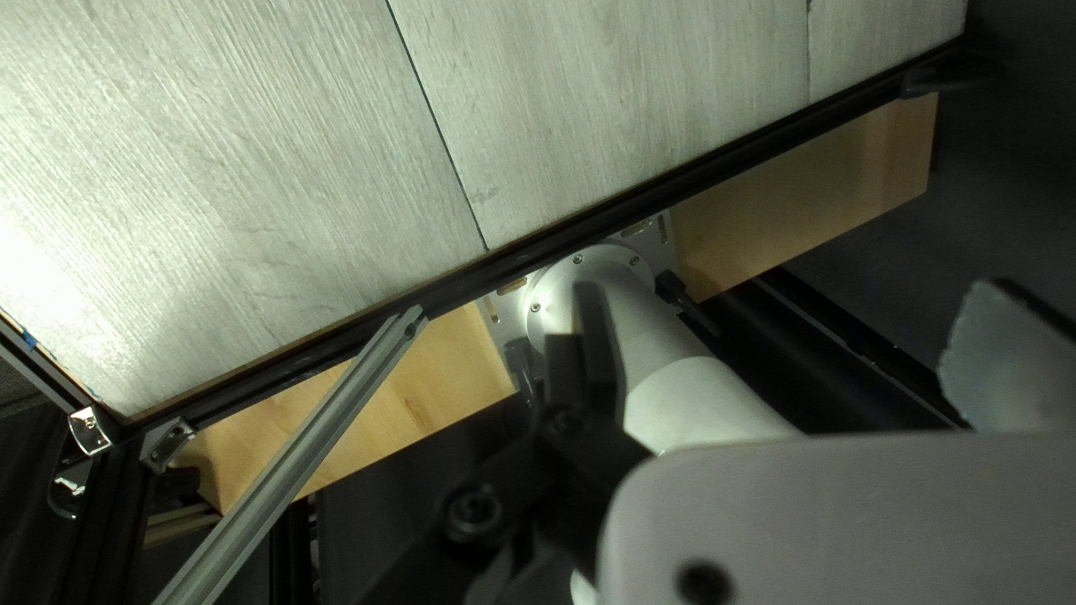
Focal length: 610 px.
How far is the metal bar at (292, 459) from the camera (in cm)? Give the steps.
Actual size ≈ 2.7 cm
Edge pixels: (280, 449), (312, 476)
Size in the image = √((312 - 280)² + (476 - 449)²) = 42 px
Depth = focal length × actual size / size in the image = 610 × 2.7 / 42 = 39.2 cm
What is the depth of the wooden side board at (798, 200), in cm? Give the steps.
Actual size ≈ 28.6 cm
Edge pixels: (676, 259), (932, 136)
Size in the image = √((932 - 676)² + (259 - 136)²) = 284 px
Depth = focal length × actual size / size in the image = 610 × 28.6 / 284 = 61.4 cm
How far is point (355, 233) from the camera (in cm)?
44.5
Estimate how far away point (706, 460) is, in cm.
8.2
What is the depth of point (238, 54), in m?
0.362
